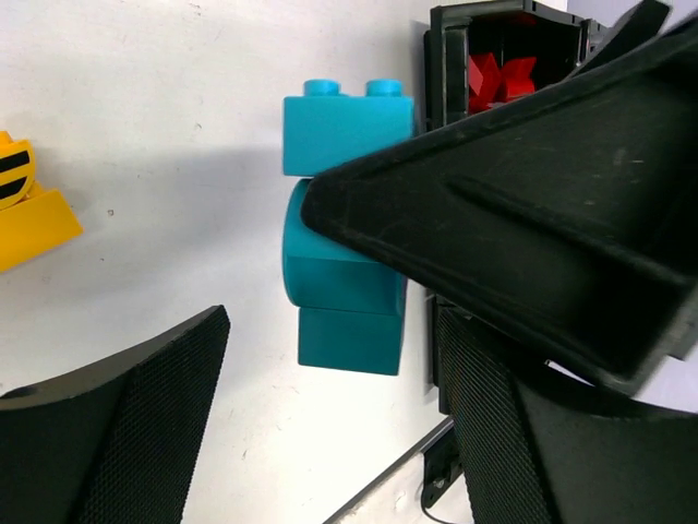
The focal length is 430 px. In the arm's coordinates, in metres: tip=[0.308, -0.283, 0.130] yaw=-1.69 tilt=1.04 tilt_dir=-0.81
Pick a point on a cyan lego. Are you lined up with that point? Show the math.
Cyan lego: pixel (350, 297)
Going straight down, the gripper lands at: (177, 273)
Gap right in the picture ~ -0.020 m, after correcting for the viewing angle (in raw pixels, the point is right of the landing spot)
Gap up in the picture ~ 0.015 m, after correcting for the viewing angle (in raw pixels, the point is below the landing spot)
Picture right, in the arm's axes = (cos(yaw), sin(yaw)) = (cos(-1.69), sin(-1.69)) = (-0.119, -0.993)
Picture up, in the arm's axes = (-sin(yaw), cos(yaw)) = (0.993, -0.119)
Move = gap right * picture right + gap up * picture up = -0.020 * (-0.119, -0.993) + 0.015 * (0.993, -0.119) = (0.017, 0.018) m
New position = tip + move = (0.308, -0.283) + (0.017, 0.018) = (0.325, -0.265) m
Length of the move = sqrt(0.017**2 + 0.018**2) = 0.025 m
Lined up (within 0.02 m)? 0.025 >= 0.02, so no
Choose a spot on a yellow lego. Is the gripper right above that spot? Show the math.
Yellow lego: pixel (37, 218)
Going straight down, the gripper lands at: (177, 273)
Gap right in the picture ~ -0.066 m
Gap up in the picture ~ 0.032 m
Picture right, in the arm's axes = (cos(yaw), sin(yaw)) = (cos(-1.69), sin(-1.69)) = (-0.119, -0.993)
Picture up, in the arm's axes = (-sin(yaw), cos(yaw)) = (0.993, -0.119)
Move = gap right * picture right + gap up * picture up = -0.066 * (-0.119, -0.993) + 0.032 * (0.993, -0.119) = (0.040, 0.062) m
New position = tip + move = (0.308, -0.283) + (0.040, 0.062) = (0.348, -0.221) m
Length of the move = sqrt(0.040**2 + 0.062**2) = 0.074 m
Lined up (within 0.02 m)? 0.074 >= 0.02, so no
